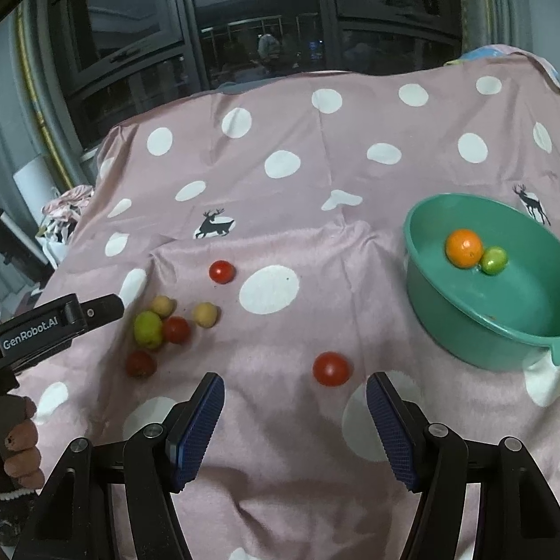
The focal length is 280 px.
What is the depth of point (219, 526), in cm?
12.6
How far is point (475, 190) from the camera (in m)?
0.40
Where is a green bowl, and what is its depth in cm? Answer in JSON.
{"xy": [500, 336], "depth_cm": 15.0}
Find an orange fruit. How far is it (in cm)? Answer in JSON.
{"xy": [463, 245], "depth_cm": 26.3}
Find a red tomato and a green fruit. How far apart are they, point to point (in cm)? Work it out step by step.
Red tomato: pixel (332, 368), depth ≈ 20.8 cm
Green fruit: pixel (148, 324), depth ≈ 25.4 cm
Offset across the image ≈ 18.3 cm
Depth offset = 25.4 - 20.8 = 4.6 cm
Total distance = √(offset across the image² + depth offset²) = √(18.3² + 4.6²) = 18.9 cm
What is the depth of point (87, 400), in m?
0.20
